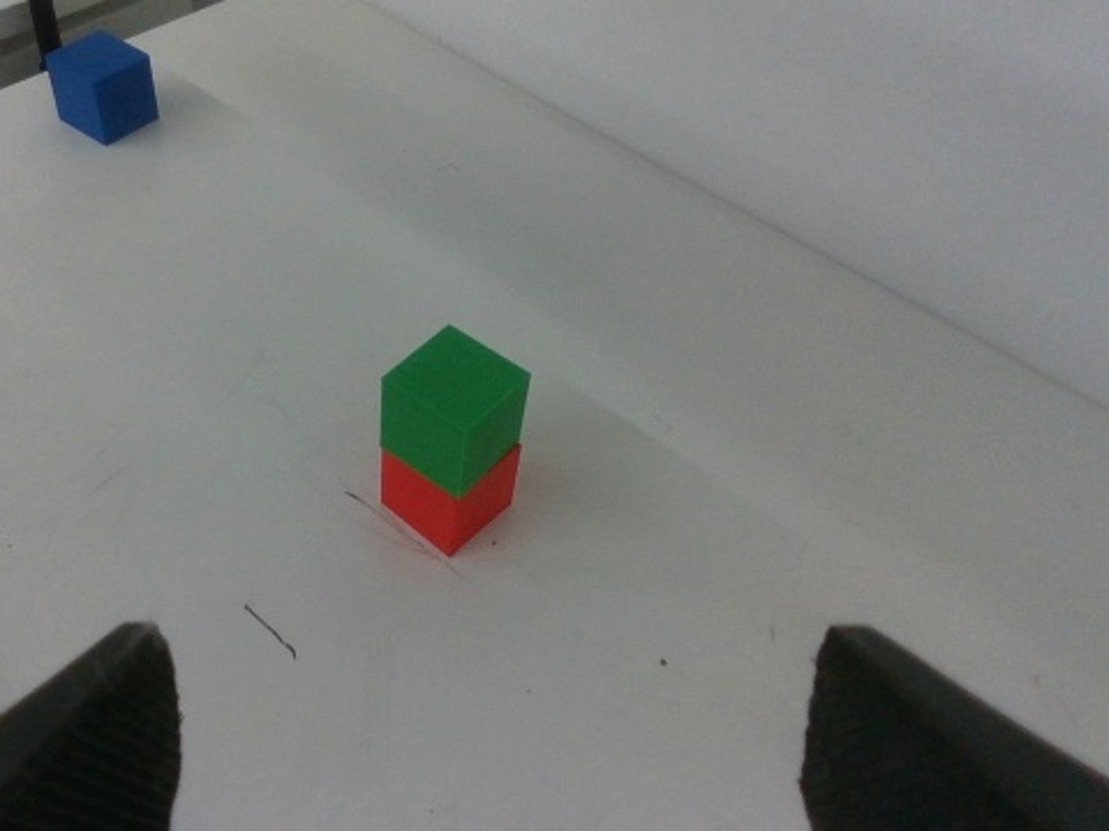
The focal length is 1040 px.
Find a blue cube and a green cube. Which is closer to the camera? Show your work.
Blue cube: pixel (98, 68), depth ≈ 71.6 cm
Green cube: pixel (456, 388), depth ≈ 47.1 cm
Comparison: 47.1 < 71.6
Answer: green cube
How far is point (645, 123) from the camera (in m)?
0.77
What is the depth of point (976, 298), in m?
0.67
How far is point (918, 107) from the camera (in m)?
0.63
